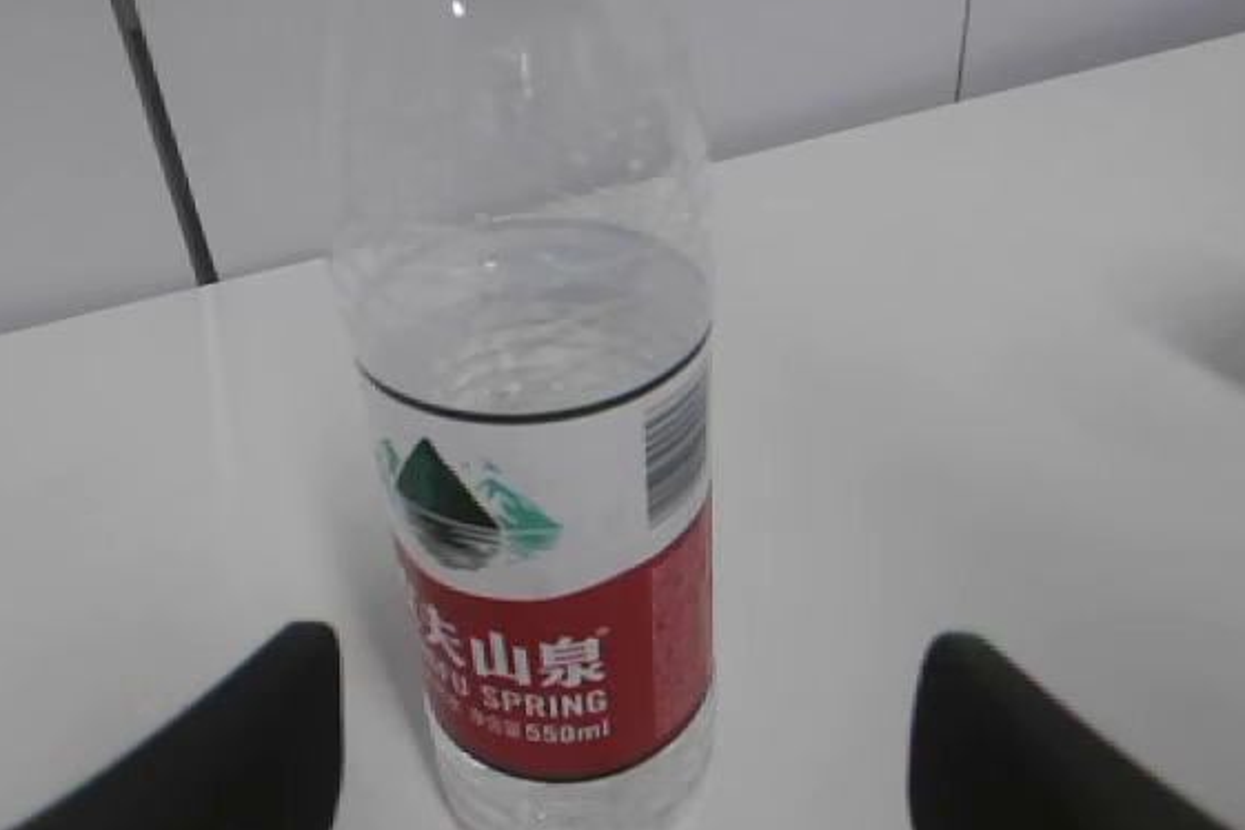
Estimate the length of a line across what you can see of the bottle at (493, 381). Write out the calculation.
True size ≈ 5.3 cm
Opposite edges: (363, 382), (707, 380)
Size in the image = √((707 - 363)² + (382 - 380)²) = 344 px
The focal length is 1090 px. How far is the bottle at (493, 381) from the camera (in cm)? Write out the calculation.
Depth = focal length · true size / size in the image = 1090 · 5.3 / 344 = 16.8 cm
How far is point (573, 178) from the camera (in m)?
0.507
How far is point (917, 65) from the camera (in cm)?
56.2
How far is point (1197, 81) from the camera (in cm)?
56.1
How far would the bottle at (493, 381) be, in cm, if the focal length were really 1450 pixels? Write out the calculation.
Depth = focal length · true size / size in the image = 1450 · 5.3 / 344 = 22.3 cm
